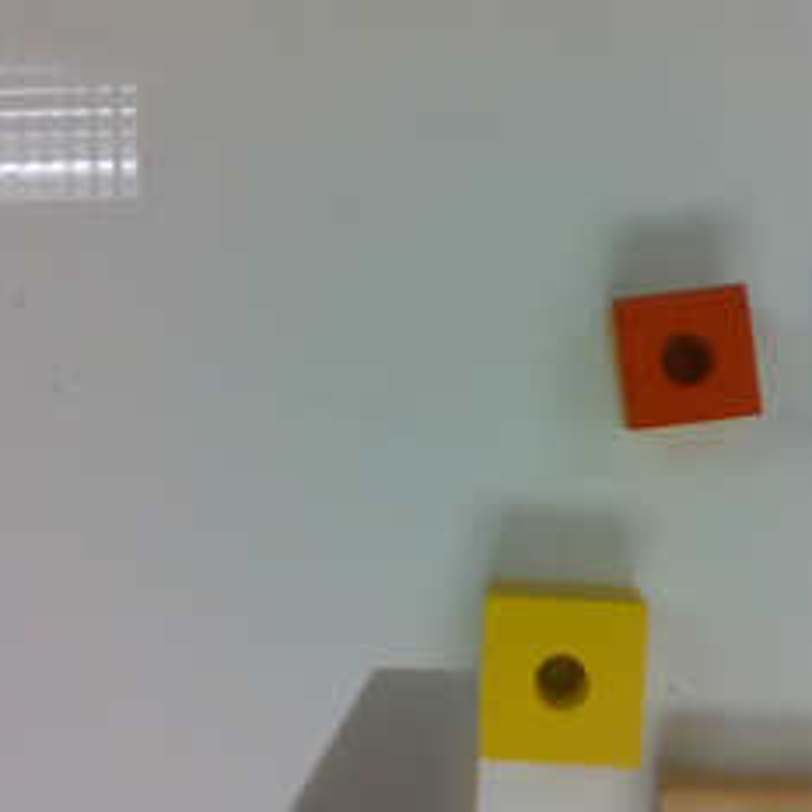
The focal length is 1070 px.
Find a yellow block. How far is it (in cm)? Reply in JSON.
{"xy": [565, 642], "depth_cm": 32.4}
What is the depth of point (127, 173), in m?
0.349
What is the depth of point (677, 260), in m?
0.348
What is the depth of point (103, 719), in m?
0.354
